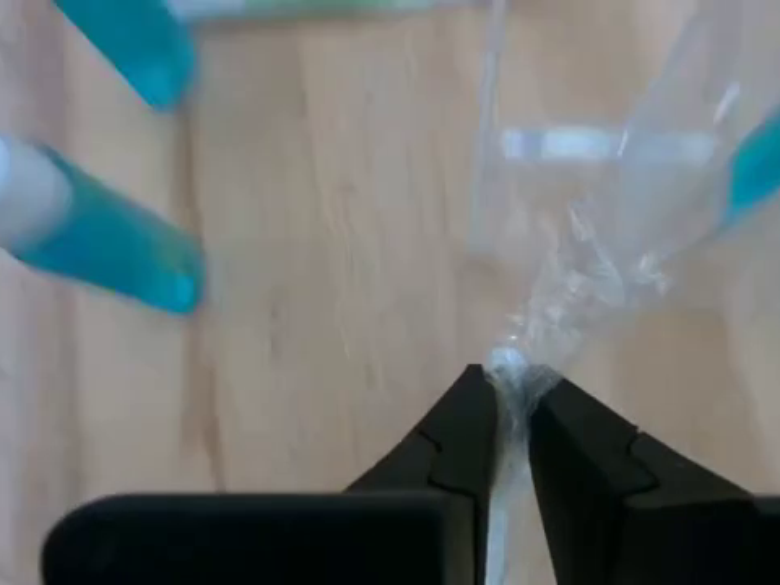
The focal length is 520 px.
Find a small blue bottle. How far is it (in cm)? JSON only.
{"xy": [10, 189], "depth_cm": 11.2}
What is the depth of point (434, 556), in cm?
3.5
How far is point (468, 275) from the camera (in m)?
0.19
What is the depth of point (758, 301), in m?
0.19
